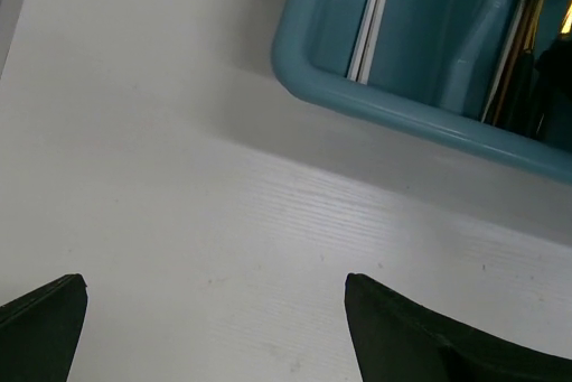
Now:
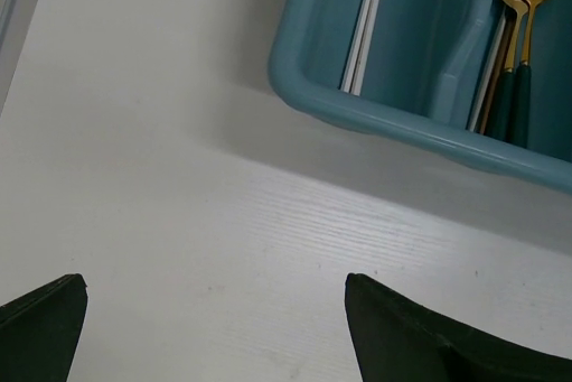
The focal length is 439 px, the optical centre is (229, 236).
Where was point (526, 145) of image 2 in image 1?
[543, 137]
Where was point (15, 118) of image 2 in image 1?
[9, 103]
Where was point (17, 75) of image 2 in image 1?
[10, 58]
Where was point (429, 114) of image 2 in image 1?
[439, 103]
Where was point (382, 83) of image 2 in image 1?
[391, 68]
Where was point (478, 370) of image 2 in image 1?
on the gripper
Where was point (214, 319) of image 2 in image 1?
[214, 312]
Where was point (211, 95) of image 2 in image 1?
[212, 80]
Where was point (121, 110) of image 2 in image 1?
[119, 95]
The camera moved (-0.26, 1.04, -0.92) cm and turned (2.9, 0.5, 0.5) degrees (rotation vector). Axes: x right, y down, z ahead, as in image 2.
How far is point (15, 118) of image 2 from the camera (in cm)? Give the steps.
In image 1: (9, 103)
Lens distortion: small
Corrected for the turn = (9, 103) rotated by (-2.9, -0.5, -0.5) degrees = (6, 128)
Disparity in y = 128 - 118 = 10 px
Pixels from centre = 128 - 236 = -108 px
Depth = (focal length * move down - pixels from centre * move ahead) / disparity = (439 * 1.04 - (-108) * (-0.92)) / 10 = (456.56 - 99.36) / 10 = 357.2 / 10 = 35.7 cm
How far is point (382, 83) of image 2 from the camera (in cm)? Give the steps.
In image 1: (391, 68)
Lens distortion: small
Corrected for the turn = (391, 68) rotated by (-2.9, -0.5, -0.5) degrees = (382, 92)
Disparity in y = 92 - 83 = 9 px, too small to triangulate
Estimated depth ≈ 36.9 cm
